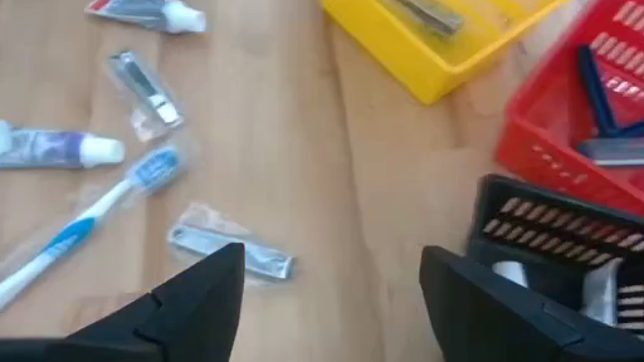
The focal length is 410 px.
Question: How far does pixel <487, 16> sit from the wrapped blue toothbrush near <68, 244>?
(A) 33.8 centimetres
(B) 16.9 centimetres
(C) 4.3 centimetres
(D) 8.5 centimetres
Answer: (A)

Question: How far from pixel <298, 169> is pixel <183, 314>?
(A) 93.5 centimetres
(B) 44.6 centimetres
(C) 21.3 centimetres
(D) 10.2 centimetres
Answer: (C)

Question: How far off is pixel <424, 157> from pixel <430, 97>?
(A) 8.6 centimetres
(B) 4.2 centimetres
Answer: (B)

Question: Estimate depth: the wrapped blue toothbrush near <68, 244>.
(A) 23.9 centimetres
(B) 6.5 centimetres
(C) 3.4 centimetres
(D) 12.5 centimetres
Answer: (A)

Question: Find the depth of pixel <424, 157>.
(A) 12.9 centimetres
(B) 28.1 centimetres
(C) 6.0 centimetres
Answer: (B)

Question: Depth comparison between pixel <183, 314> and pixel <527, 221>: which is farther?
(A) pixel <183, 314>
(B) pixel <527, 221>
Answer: (B)

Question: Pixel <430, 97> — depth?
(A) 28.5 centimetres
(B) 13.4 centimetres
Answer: (A)

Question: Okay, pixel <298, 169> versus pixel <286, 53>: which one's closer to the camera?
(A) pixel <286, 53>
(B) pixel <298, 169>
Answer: (B)

